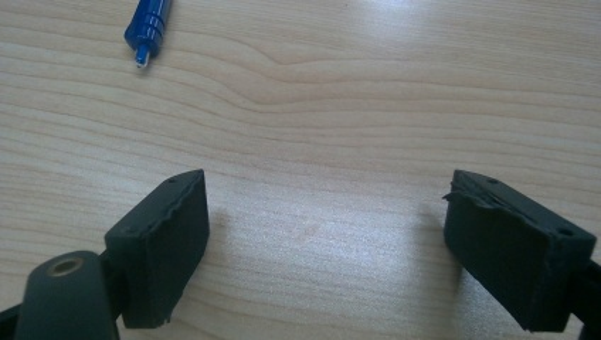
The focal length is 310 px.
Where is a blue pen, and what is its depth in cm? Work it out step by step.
Pixel: (145, 31)
Edge pixels: (129, 26), (162, 36)
Span in the image = √((162 − 129)² + (36 − 26)²) = 34 px
True span ≈ 1.5 cm
Distance from the camera = focal length × true span / span in the image = 310 × 1.5 / 34 = 13.7 cm
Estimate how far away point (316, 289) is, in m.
0.094
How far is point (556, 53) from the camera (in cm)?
14.3
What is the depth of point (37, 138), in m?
0.121
